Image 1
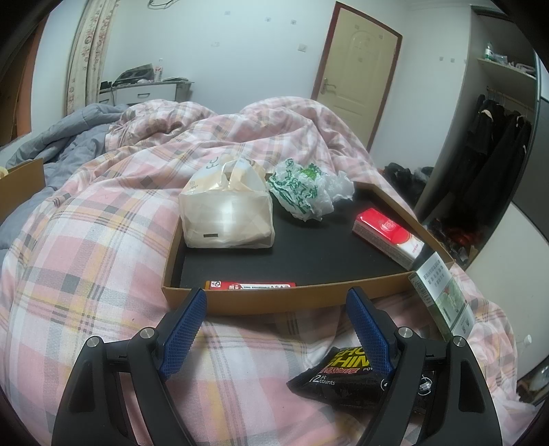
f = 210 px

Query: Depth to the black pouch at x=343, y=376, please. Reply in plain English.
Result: Seen from the camera, the black pouch at x=343, y=376 lies at a depth of 10.4 cm.
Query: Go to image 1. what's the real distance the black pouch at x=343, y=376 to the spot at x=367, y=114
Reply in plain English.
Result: The distance from the black pouch at x=343, y=376 to the spot at x=367, y=114 is 237.4 cm.
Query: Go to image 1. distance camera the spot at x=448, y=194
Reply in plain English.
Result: The distance between the lens and the spot at x=448, y=194 is 93.5 cm.
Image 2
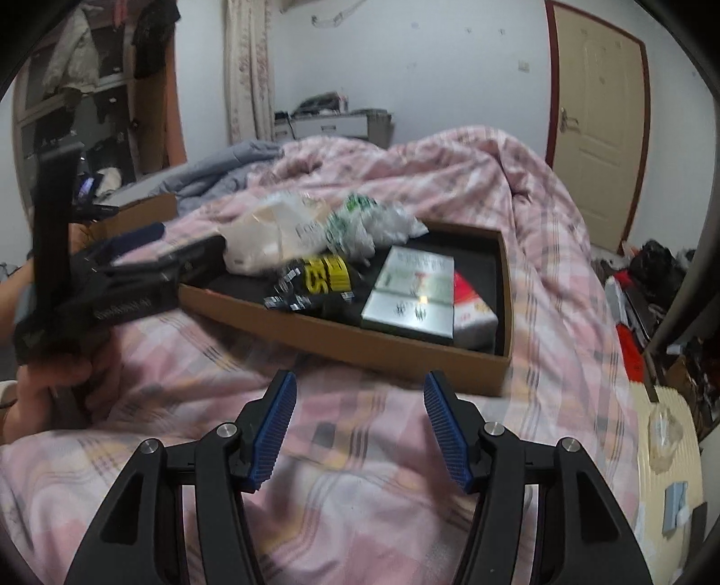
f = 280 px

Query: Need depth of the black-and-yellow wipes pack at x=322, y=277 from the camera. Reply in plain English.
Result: The distance between the lens and the black-and-yellow wipes pack at x=322, y=277 is 18.0 cm.
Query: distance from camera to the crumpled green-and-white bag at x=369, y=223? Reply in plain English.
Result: The image puts the crumpled green-and-white bag at x=369, y=223 at a depth of 25.9 cm.
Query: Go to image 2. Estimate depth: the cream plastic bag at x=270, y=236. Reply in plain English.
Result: The camera depth at the cream plastic bag at x=270, y=236 is 25.2 cm.
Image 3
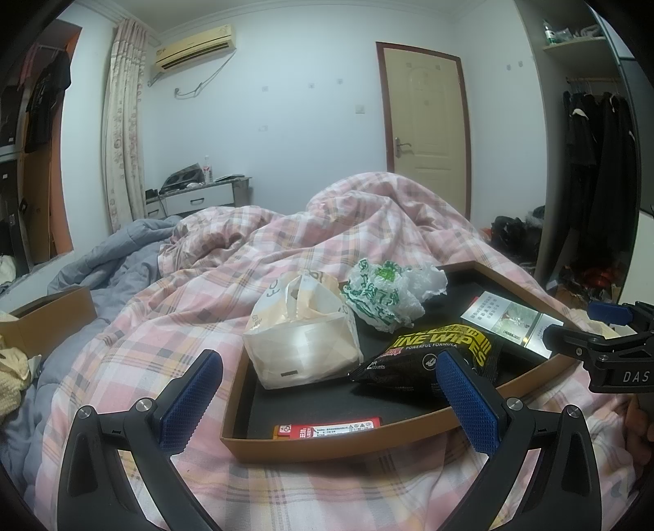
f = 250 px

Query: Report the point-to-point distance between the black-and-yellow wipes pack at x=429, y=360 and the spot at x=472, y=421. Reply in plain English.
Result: The 3D distance between the black-and-yellow wipes pack at x=429, y=360 and the spot at x=472, y=421 comes to 8.7 cm.
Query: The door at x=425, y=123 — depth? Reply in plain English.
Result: From the viewpoint of this photo, the door at x=425, y=123 is 172.0 cm away.
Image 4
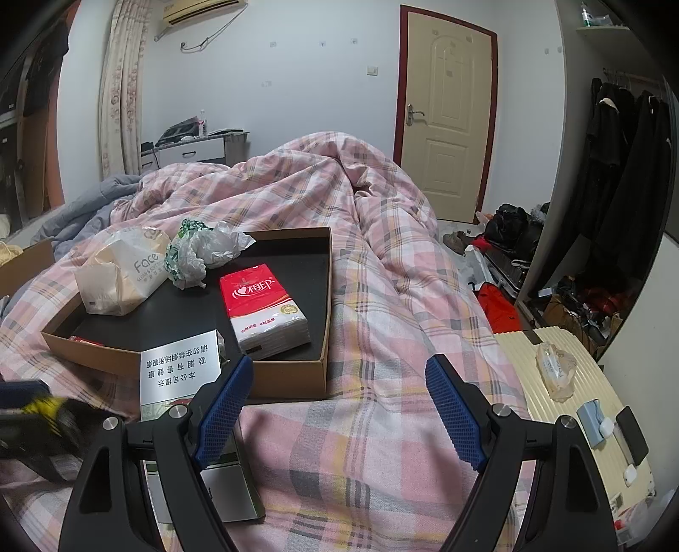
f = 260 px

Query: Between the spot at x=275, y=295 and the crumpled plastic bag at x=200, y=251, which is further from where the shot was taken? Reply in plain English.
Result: Of the crumpled plastic bag at x=200, y=251 and the spot at x=275, y=295, the one farther from the camera is the crumpled plastic bag at x=200, y=251.
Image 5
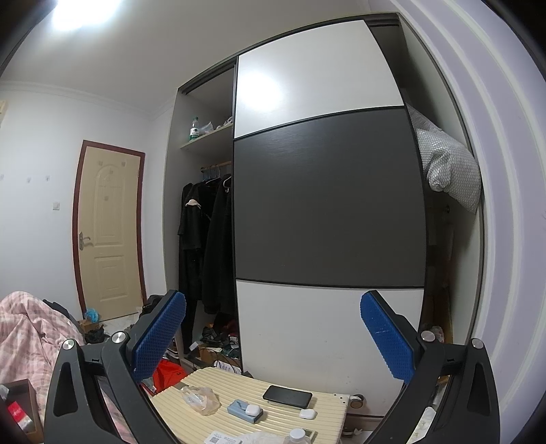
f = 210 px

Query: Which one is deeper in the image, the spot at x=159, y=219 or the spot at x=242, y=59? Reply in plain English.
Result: Of the pair the spot at x=242, y=59 and the spot at x=159, y=219, the one farther out is the spot at x=159, y=219.
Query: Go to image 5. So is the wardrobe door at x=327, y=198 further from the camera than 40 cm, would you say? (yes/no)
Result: Yes.
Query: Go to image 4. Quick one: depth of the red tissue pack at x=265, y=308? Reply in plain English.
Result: From where the picture was taken, the red tissue pack at x=265, y=308 is about 17.3 cm away.
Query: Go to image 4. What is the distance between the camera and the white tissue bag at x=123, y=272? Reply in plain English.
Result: The white tissue bag at x=123, y=272 appears at a camera distance of 19.9 cm.
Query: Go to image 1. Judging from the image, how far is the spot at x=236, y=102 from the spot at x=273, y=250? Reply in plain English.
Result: The 3D distance between the spot at x=236, y=102 and the spot at x=273, y=250 comes to 187.4 cm.
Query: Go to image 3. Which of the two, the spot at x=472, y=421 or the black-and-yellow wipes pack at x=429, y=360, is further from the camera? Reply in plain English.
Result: Of the spot at x=472, y=421 and the black-and-yellow wipes pack at x=429, y=360, the more remote from the camera is the black-and-yellow wipes pack at x=429, y=360.
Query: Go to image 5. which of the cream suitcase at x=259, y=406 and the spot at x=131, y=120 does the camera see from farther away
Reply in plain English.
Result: Depth comparison of the cream suitcase at x=259, y=406 and the spot at x=131, y=120: the farther is the spot at x=131, y=120.
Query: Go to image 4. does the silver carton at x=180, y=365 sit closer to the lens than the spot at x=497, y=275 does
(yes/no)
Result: Yes.
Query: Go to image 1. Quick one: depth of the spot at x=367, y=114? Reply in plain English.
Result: Along the camera's viewing axis, the spot at x=367, y=114 is 183.5 cm out.
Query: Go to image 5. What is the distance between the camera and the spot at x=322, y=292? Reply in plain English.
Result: The camera is separated from the spot at x=322, y=292 by 61.4 cm.
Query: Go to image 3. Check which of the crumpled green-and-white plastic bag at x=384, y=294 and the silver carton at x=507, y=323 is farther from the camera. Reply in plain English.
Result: For the crumpled green-and-white plastic bag at x=384, y=294 versus the silver carton at x=507, y=323, the deeper object is the crumpled green-and-white plastic bag.
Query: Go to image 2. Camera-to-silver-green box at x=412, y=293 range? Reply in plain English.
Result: The z-distance from the camera to the silver-green box at x=412, y=293 is 17.0 cm.
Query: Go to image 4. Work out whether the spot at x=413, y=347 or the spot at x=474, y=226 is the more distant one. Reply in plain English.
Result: Depth comparison of the spot at x=413, y=347 and the spot at x=474, y=226: the farther is the spot at x=474, y=226.
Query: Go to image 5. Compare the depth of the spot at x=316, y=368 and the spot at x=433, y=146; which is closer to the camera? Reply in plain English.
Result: Comparing the spot at x=316, y=368 with the spot at x=433, y=146, the nearer to the camera is the spot at x=433, y=146.
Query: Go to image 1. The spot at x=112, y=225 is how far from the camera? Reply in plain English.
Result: The distance between the lens and the spot at x=112, y=225 is 13.5 cm.
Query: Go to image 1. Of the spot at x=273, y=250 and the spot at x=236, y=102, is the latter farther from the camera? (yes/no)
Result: Yes.
